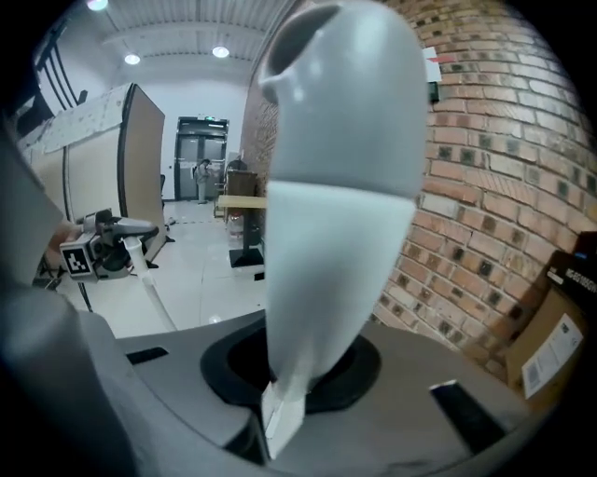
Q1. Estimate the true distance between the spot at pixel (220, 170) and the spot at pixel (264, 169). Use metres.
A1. About 3.88 metres.

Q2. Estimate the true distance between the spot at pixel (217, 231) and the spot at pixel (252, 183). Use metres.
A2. About 1.10 metres.

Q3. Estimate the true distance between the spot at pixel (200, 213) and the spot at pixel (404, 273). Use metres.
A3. About 4.04 metres.

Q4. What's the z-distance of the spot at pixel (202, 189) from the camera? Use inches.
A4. About 169 inches.

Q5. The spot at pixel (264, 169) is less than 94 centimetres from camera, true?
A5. Nope.

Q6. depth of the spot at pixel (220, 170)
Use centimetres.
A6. About 463 centimetres.

